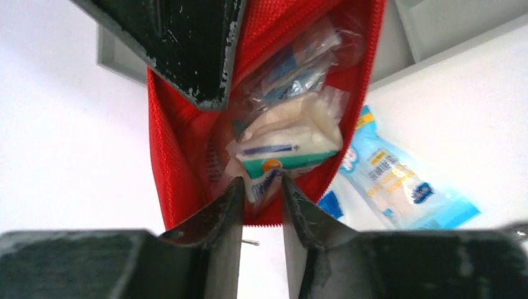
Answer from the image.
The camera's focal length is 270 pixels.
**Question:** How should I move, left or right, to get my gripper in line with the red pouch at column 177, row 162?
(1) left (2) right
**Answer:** 1

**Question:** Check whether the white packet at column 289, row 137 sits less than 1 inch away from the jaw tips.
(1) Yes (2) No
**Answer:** 2

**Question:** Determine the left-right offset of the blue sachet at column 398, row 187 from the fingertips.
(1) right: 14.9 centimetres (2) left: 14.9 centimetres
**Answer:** 1

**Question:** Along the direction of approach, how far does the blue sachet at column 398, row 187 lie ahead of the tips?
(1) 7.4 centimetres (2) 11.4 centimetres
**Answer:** 1

